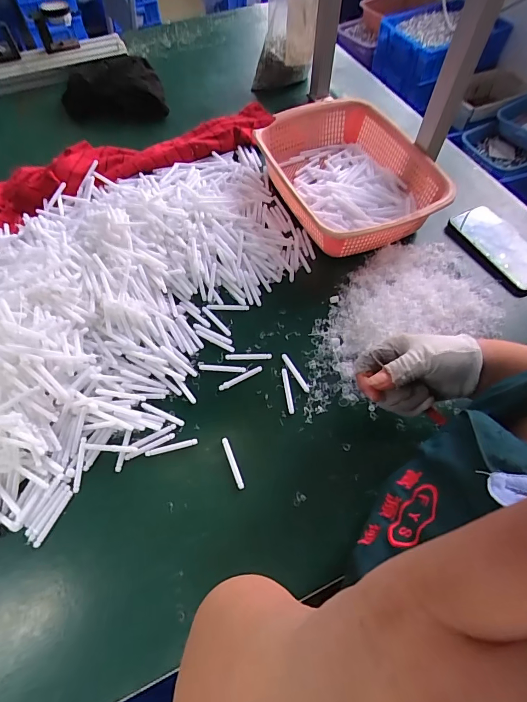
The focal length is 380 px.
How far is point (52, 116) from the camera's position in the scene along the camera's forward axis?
2.572ft

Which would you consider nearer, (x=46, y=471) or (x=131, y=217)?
(x=46, y=471)

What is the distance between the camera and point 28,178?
607 millimetres

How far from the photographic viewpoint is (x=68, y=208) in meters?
0.609

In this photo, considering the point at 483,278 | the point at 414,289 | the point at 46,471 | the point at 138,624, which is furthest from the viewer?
the point at 483,278

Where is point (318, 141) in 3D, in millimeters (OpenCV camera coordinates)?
(99, -375, 690)

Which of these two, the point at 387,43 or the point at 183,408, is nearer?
the point at 183,408

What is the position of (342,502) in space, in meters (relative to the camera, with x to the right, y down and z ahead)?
(0.084, 0.162, 0.407)

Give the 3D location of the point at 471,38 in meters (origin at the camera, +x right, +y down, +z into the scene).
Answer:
(0.249, -0.375, 0.461)

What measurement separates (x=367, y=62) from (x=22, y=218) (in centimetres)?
171.7

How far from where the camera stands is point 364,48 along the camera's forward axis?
1679 mm

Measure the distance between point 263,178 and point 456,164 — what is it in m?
0.357

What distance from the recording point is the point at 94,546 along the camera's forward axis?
15.37 inches

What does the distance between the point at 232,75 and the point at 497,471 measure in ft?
2.962

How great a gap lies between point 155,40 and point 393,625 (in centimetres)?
113.6

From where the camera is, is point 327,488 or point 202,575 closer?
point 202,575

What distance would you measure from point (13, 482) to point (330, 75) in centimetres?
93.3

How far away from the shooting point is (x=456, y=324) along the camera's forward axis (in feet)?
1.606

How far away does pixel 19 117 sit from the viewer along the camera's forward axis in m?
0.788

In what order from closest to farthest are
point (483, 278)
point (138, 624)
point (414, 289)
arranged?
point (138, 624) → point (414, 289) → point (483, 278)

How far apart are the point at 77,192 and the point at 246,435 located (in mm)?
481

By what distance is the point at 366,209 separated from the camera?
1.969 feet

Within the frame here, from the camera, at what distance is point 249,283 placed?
0.546 meters
